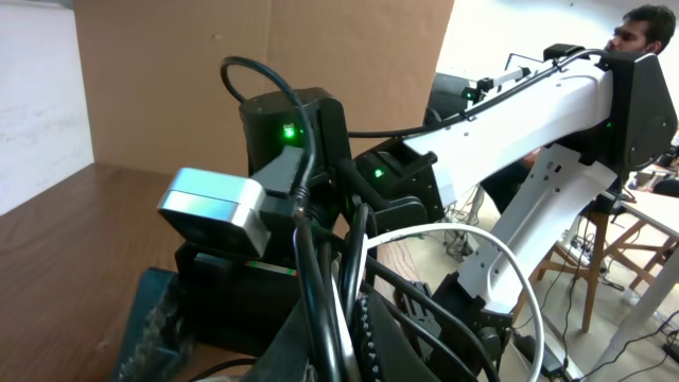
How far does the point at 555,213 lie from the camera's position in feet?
1.19

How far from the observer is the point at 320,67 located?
81.7 centimetres

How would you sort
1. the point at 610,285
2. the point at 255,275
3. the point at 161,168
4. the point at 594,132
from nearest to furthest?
1. the point at 255,275
2. the point at 594,132
3. the point at 161,168
4. the point at 610,285

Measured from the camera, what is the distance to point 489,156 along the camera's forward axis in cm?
29.7

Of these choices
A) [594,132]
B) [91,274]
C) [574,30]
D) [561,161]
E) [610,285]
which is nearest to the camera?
[594,132]

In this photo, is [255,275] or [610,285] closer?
[255,275]

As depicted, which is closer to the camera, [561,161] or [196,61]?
[561,161]

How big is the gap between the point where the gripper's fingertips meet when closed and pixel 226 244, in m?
0.10

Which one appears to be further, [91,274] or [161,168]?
[161,168]

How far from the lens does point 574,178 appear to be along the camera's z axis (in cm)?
34.7

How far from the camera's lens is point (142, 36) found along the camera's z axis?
76.2 cm

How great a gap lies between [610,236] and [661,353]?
68.2 cm

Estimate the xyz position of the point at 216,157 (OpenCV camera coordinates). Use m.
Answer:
(-0.325, -0.089, 0.895)

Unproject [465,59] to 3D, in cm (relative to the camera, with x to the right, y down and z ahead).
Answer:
(131.2, -140.2, 365.1)

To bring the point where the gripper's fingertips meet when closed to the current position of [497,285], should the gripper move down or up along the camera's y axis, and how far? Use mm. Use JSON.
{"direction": "down", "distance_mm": 72}

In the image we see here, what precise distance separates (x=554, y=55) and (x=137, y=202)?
80.7 cm

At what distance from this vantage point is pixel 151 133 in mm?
858

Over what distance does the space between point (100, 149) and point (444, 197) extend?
91.7cm

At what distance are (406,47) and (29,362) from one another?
0.86 metres

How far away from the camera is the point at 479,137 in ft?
0.97

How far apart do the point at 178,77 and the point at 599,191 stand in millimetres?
834

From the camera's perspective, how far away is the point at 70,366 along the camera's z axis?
1.340ft

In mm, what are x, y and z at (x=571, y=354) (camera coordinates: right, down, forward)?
(1222, 870, 1817)

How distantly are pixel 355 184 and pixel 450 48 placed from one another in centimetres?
382.3

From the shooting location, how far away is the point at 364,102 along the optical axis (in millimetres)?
860

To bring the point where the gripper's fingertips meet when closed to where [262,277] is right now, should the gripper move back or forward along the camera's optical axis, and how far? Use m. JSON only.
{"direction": "forward", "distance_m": 0.098}

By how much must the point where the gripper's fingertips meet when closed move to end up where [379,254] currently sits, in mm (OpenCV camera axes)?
(84, 105, 675)
